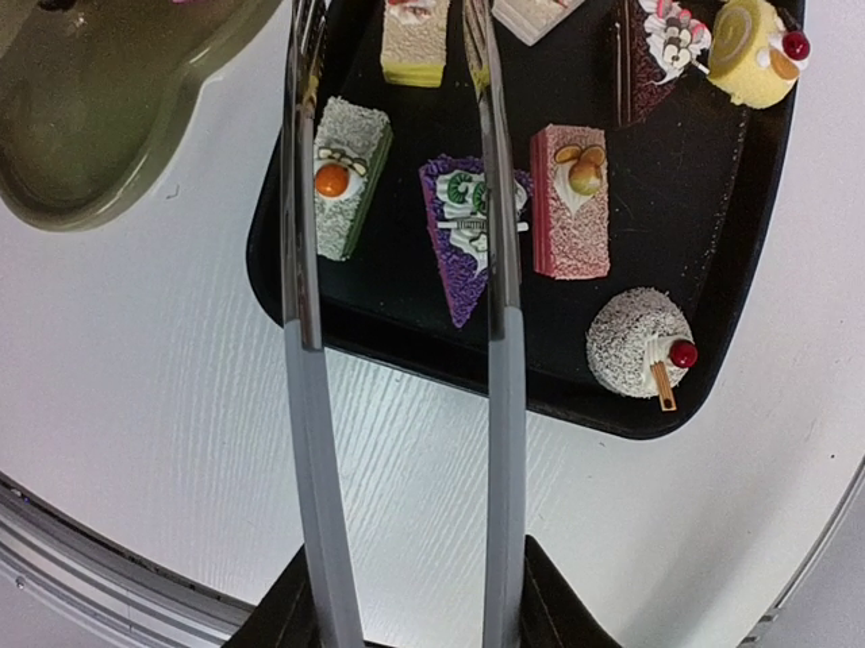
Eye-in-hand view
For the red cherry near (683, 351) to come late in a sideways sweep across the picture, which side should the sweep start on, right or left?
Left
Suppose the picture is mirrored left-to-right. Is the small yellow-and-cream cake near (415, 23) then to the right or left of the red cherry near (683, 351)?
Right
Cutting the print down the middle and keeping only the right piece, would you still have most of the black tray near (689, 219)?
Yes
